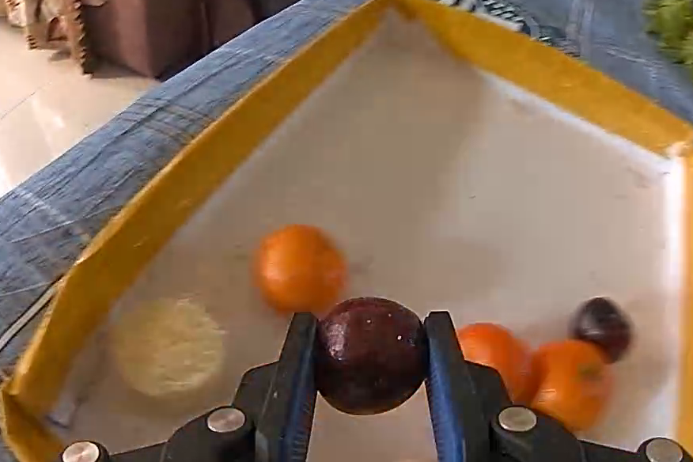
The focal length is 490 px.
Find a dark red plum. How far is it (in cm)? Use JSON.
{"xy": [369, 355], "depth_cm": 9.9}
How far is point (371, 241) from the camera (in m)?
0.21
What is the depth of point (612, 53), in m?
0.38
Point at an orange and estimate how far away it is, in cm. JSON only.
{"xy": [299, 267], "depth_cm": 16.9}
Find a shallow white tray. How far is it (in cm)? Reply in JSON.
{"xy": [532, 62], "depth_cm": 29.1}
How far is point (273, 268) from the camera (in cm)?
16.7
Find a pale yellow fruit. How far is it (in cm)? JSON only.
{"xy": [168, 345], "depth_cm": 13.7}
